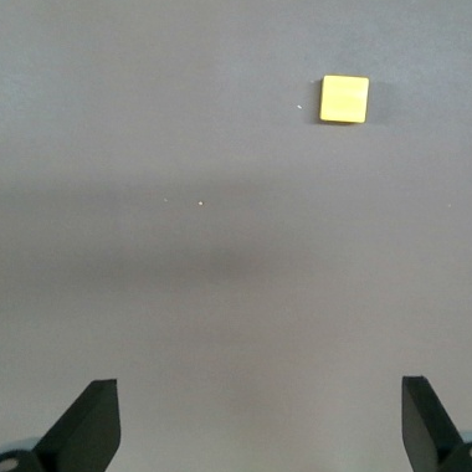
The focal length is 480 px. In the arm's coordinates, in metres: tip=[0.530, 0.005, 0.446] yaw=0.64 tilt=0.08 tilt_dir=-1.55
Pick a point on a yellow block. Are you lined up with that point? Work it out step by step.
Yellow block: pixel (343, 103)
Spot straight below the gripper: (296, 194)
Gap right in the picture: about 0.055 m
Gap up in the picture: about 0.109 m
Picture right, in the arm's axes = (cos(yaw), sin(yaw)) = (cos(0.64), sin(0.64)) = (0.802, 0.597)
Picture up, in the arm's axes = (-sin(yaw), cos(yaw)) = (-0.597, 0.802)
Move = gap right * picture right + gap up * picture up = 0.055 * (0.802, 0.597) + 0.109 * (-0.597, 0.802) = (-0.021, 0.120) m
New position = tip + move = (0.530, 0.005) + (-0.021, 0.120) = (0.509, 0.125) m
Distance to move = sqrt((-0.021)^2 + 0.120^2) = 0.122 m
Lined up (within 0.02 m)? 0.122 >= 0.02, so no
